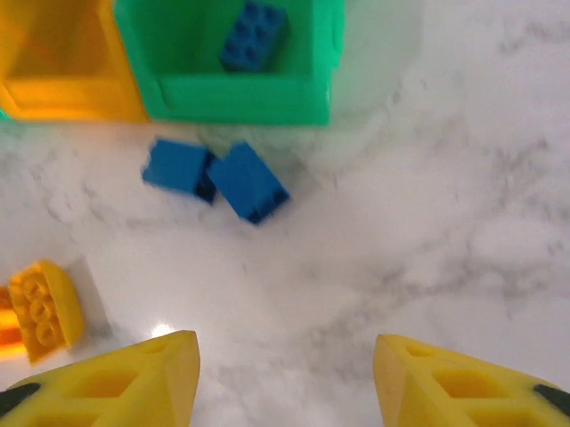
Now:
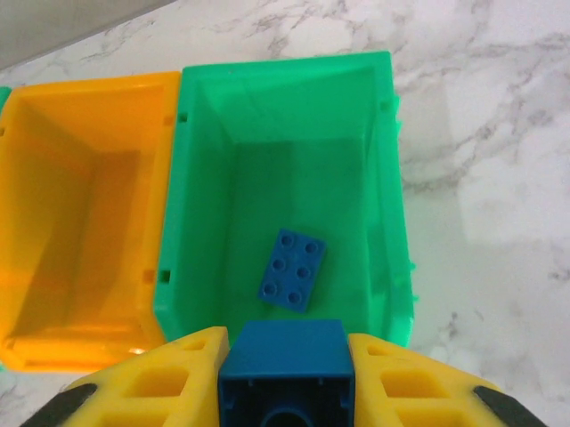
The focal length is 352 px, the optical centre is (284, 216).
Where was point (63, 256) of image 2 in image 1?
[56, 37]
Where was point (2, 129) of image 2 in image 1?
out of view
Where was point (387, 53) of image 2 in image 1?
out of view
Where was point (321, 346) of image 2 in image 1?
on the gripper
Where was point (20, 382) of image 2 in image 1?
[21, 147]
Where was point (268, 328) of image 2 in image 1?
on the gripper
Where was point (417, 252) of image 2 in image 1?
[374, 30]
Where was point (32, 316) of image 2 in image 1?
[26, 73]
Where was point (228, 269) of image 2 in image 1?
[200, 49]
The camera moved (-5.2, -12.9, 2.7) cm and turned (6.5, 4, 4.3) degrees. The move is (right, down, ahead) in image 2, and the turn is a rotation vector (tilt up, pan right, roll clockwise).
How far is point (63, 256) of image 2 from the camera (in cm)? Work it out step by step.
In image 1: (56, 37)
Lens distortion: small
Corrected for the turn = (56, 37) rotated by (-6.5, -4, -4.3) degrees = (20, 95)
Parallax in y = 95 − 256 = -161 px
Pixels from centre = 95 − 216 = -121 px
Depth = (focal length × move down − pixels from centre × move ahead) / parallax = (352 × (-12.9) − (-121) × 2.7) / (-161) = (-4540.8 − (-326.7)) / (-161) = -4214.1 / (-161) = 26.2 cm
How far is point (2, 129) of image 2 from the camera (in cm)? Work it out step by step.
In image 1: out of view, so can't triangulate
Depth ≈ 21.9 cm
